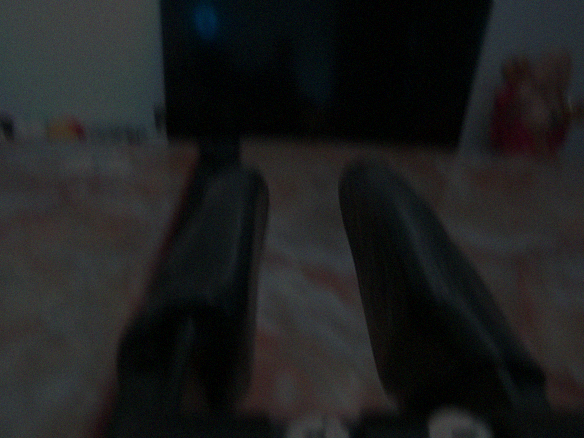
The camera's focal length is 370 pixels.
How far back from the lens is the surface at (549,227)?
About 447 mm

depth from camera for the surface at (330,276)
About 314 mm

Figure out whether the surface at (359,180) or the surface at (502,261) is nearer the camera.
The surface at (359,180)

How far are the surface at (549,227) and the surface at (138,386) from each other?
About 515 mm

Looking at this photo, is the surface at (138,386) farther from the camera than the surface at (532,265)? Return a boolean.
False

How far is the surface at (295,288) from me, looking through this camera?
About 293 mm

